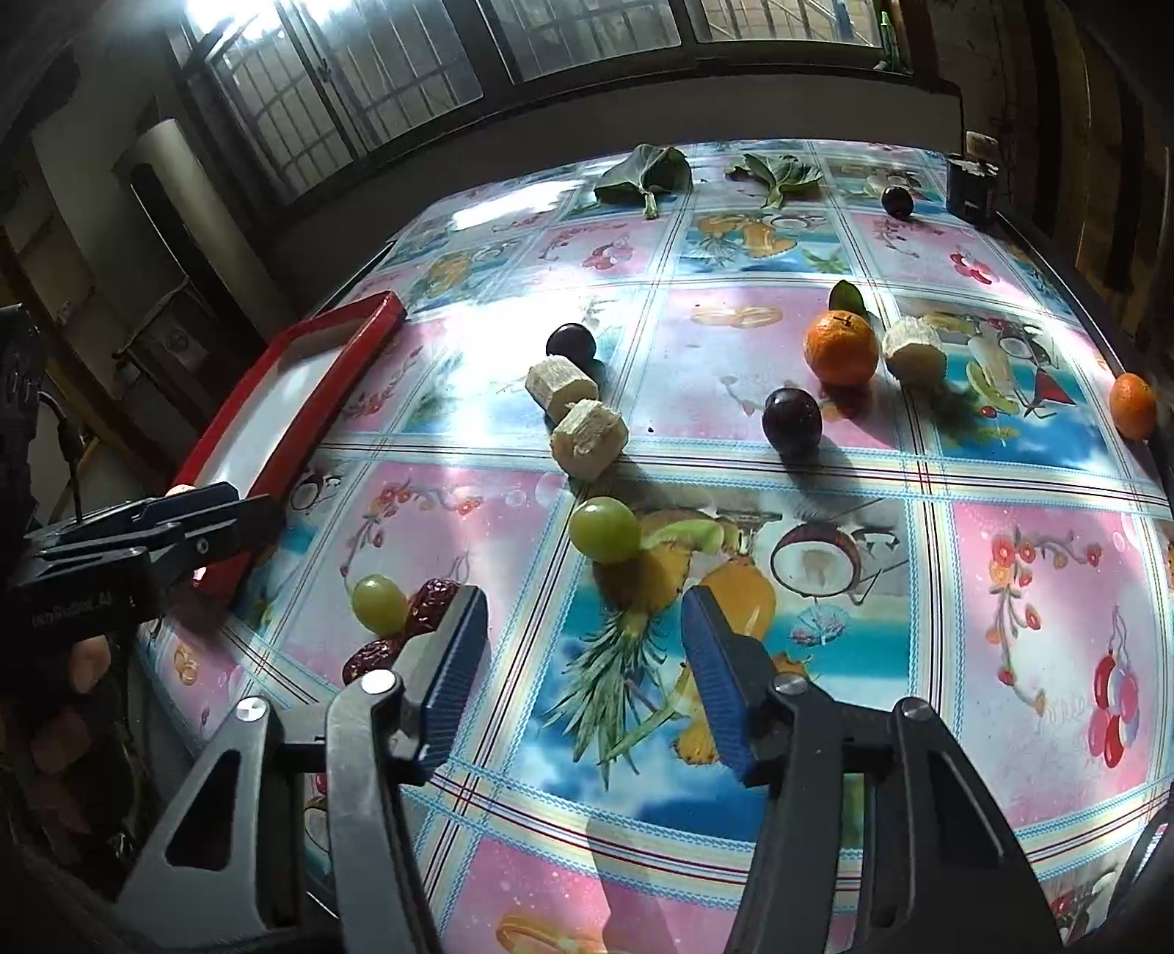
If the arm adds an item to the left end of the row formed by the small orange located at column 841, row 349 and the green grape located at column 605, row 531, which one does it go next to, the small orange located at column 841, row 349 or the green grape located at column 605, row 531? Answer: the green grape
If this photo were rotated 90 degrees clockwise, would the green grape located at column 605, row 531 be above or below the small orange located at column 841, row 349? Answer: above
